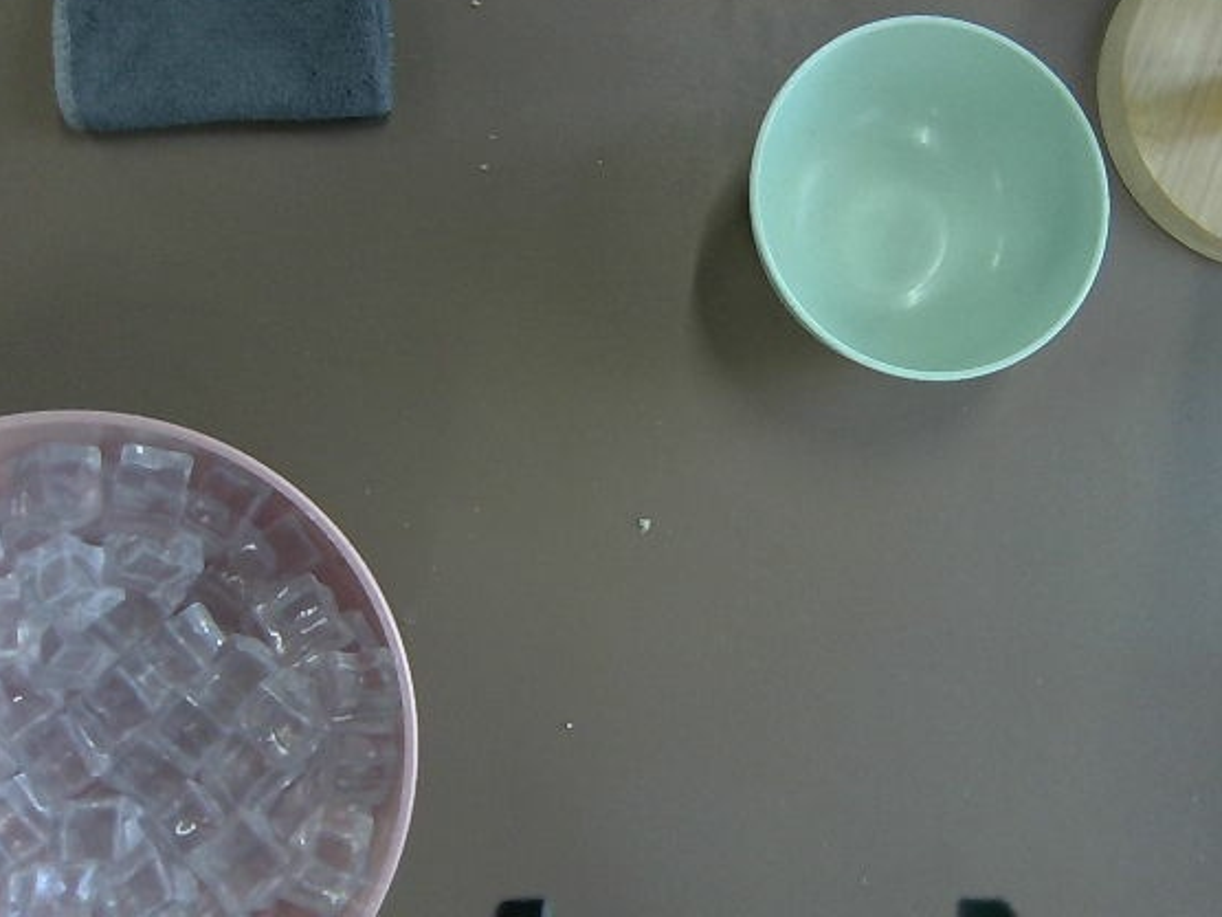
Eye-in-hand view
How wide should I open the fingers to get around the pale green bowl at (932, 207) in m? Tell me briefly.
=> The pale green bowl at (932, 207) is approximately 0.13 m in width.
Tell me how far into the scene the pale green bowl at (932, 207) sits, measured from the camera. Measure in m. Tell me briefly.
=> Looking through the camera, the pale green bowl at (932, 207) is about 0.41 m away.
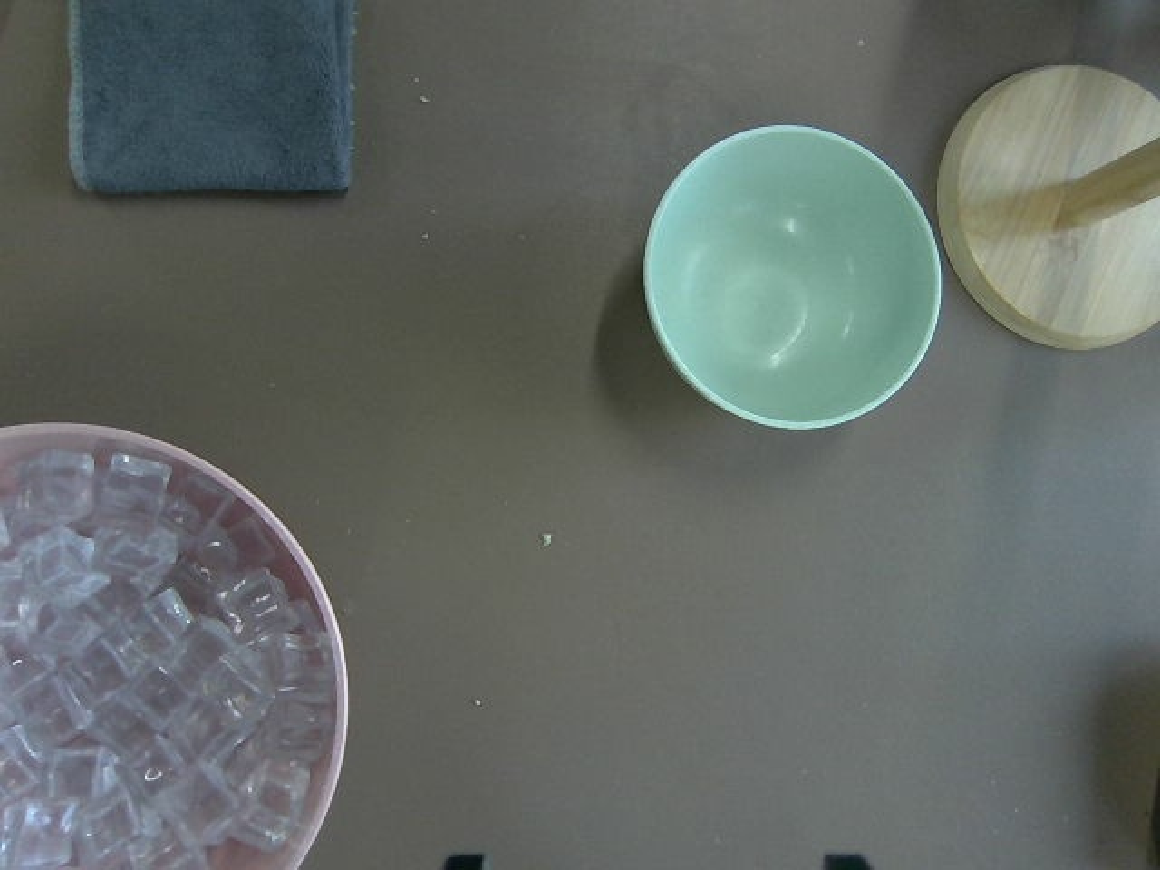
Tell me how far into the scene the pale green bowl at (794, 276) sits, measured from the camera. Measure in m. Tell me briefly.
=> Looking through the camera, the pale green bowl at (794, 276) is about 0.41 m away.
